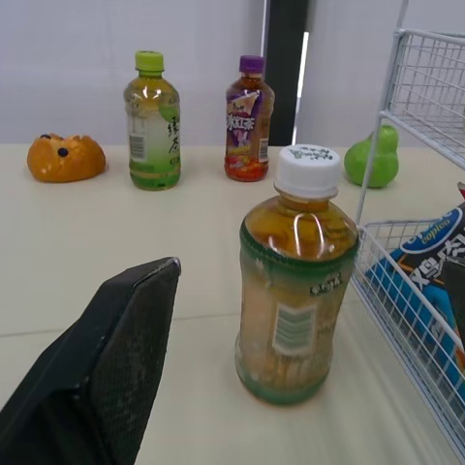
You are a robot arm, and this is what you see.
Prompt: How far is the purple-capped bottle @ (247, 120) from the green-capped bottle @ (153, 120) (inches)?
Response: 4 in

